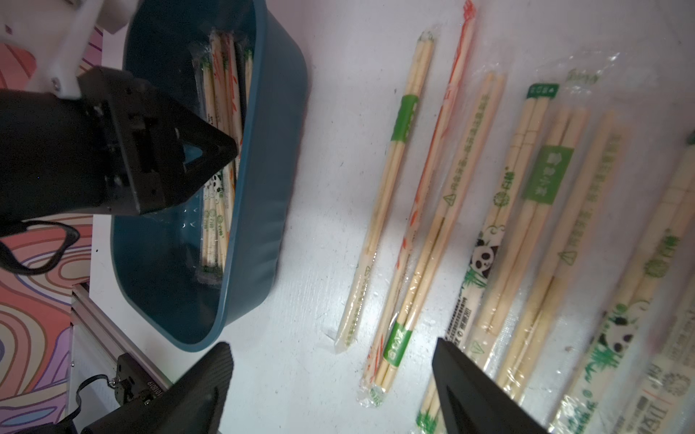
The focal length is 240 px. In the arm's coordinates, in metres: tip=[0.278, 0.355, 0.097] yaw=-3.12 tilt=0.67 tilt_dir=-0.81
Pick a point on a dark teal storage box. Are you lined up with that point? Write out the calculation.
Dark teal storage box: pixel (189, 309)
Where the gripper would land, going straight down: (390, 301)
Gap right in the image ≈ -0.173 m
Gap up in the image ≈ -0.024 m
Image right, in the arm's axes = (cos(yaw), sin(yaw)) = (cos(-3.12), sin(-3.12)) = (-1.000, -0.022)
Image up, in the arm's axes = (-sin(yaw), cos(yaw)) = (0.022, -1.000)
Move = gap right * image right + gap up * image up = -0.173 * (-1.000, -0.022) + (-0.024) * (0.022, -1.000) = (0.172, 0.028) m
New position = tip + move = (0.278, 0.355) + (0.172, 0.028) = (0.450, 0.383) m
Length of the move = sqrt(0.172^2 + 0.028^2) = 0.174 m
Lined up (within 0.02 m)? 0.174 >= 0.02, so no
